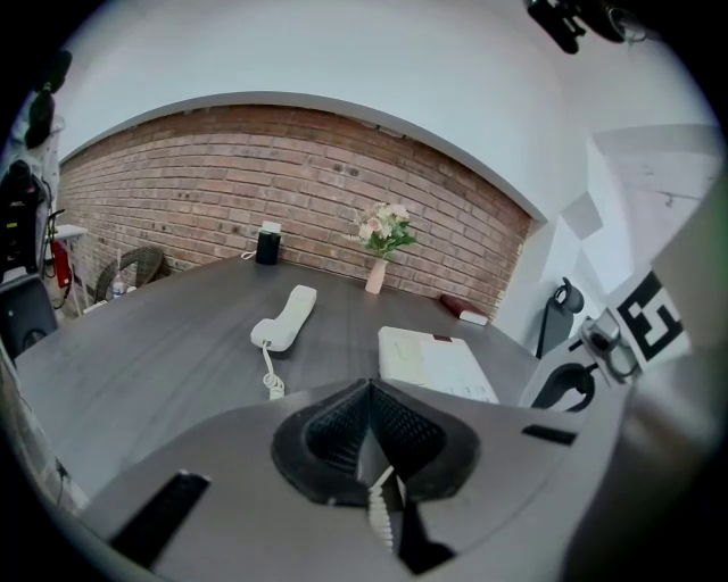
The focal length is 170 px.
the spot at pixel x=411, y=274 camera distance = 80.8 centimeters.
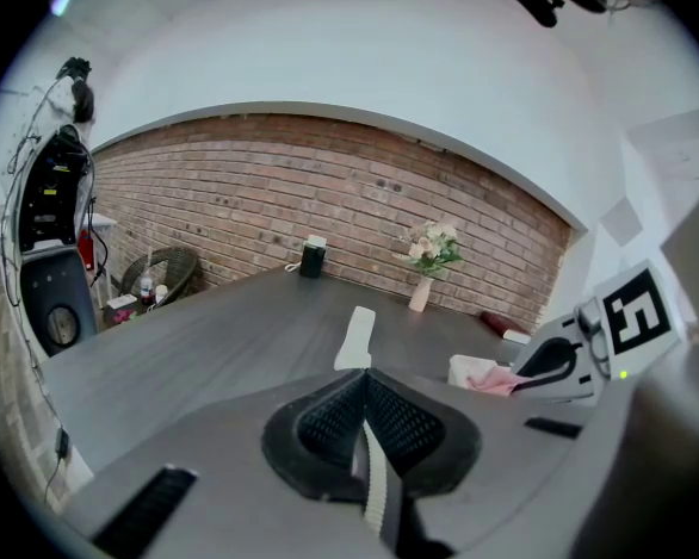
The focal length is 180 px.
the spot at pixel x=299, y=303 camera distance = 44.8 centimeters.
